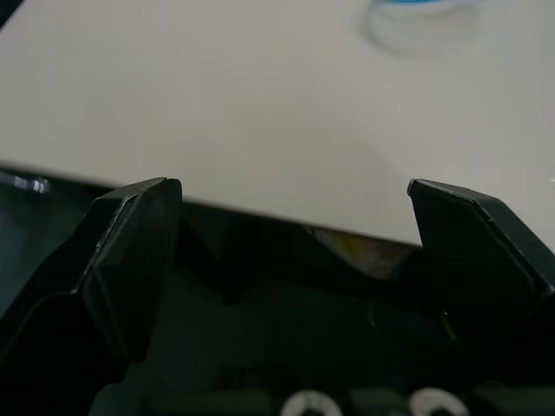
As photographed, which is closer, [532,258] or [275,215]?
[532,258]

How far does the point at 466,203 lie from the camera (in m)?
0.07

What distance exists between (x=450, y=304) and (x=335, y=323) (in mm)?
775

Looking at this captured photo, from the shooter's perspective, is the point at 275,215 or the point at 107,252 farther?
the point at 275,215

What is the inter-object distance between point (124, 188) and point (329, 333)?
0.82m

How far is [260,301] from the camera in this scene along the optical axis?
805 millimetres

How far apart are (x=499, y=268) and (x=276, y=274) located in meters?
0.72

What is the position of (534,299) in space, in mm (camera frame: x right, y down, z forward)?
(44, 16, 57)

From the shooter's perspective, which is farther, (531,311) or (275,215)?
(275,215)

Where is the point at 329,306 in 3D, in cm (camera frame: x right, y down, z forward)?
(12.8, 23.4, 79.5)

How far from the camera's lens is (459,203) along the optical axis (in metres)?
0.07

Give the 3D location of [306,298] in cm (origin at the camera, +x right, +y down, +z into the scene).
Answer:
(7.3, 21.6, 79.6)

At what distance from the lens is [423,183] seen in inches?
3.58

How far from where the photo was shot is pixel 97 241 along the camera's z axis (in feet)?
0.20

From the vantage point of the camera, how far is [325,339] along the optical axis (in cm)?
82.3

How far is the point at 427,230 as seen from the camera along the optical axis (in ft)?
0.30

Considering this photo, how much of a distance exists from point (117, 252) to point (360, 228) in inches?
4.46

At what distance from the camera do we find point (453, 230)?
0.254ft

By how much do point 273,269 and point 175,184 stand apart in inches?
26.79

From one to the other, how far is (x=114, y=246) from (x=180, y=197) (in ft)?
0.13

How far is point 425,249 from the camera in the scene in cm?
9.3
